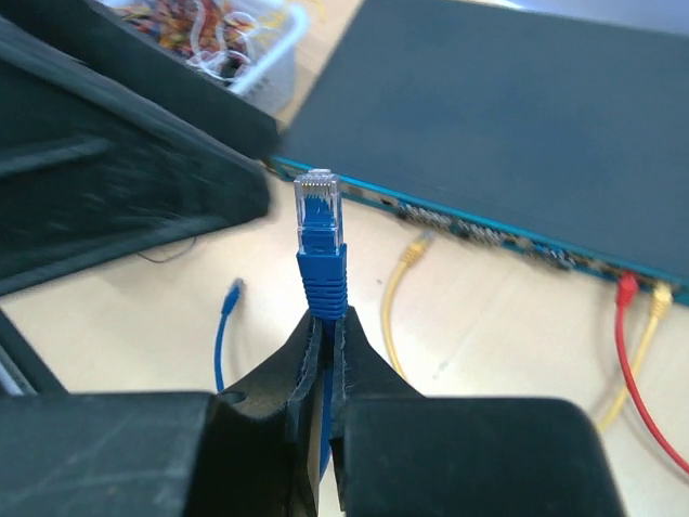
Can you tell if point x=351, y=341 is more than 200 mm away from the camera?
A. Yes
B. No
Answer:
B.
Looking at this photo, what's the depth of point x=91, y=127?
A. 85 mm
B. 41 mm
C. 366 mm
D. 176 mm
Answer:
A.
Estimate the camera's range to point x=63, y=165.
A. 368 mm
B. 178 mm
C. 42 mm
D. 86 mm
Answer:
D.
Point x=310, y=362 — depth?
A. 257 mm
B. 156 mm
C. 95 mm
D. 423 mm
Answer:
C.
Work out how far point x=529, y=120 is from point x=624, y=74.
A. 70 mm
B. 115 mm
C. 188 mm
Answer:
B.
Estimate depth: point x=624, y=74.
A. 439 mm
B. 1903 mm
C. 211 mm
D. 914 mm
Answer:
A.
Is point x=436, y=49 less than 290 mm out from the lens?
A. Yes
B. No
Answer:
B.
